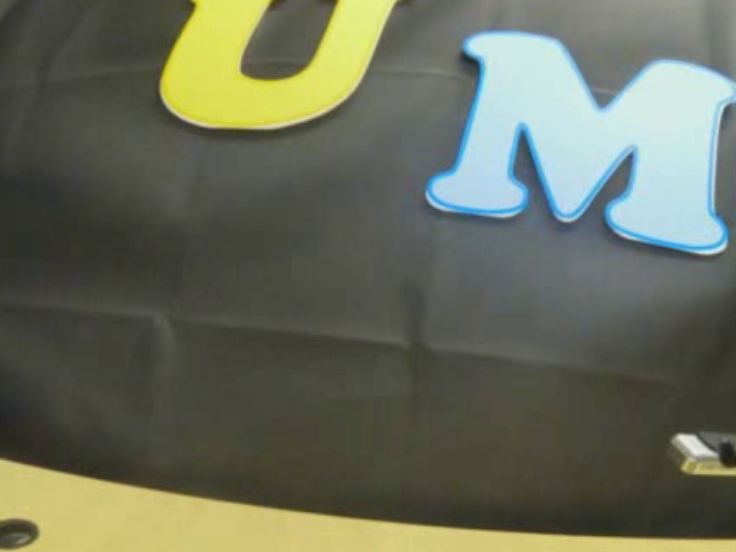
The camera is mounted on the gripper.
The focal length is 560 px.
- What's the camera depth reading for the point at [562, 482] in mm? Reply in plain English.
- It's roughly 677 mm from the lens.
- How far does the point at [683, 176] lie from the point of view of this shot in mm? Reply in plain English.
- The depth is 704 mm.
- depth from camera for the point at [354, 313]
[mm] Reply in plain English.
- Approximately 712 mm.
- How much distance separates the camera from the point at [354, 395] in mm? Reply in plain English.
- Somewhere near 702 mm.
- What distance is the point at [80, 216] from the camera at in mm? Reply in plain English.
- The point at [80, 216] sits about 743 mm away.
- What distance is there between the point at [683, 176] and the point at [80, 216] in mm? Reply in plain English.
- They're about 868 mm apart.
